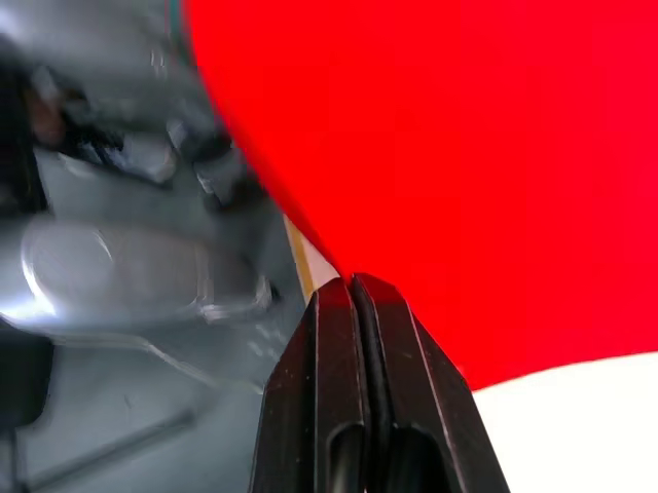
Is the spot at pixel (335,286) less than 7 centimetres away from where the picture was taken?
No
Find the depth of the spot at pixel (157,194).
I'd estimate 82.5 centimetres.
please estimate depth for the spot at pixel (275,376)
6.5 centimetres.
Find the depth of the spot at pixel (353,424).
That's 5.6 centimetres.
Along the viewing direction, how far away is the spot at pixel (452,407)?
That's 6.0 centimetres.
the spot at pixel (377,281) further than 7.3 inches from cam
No
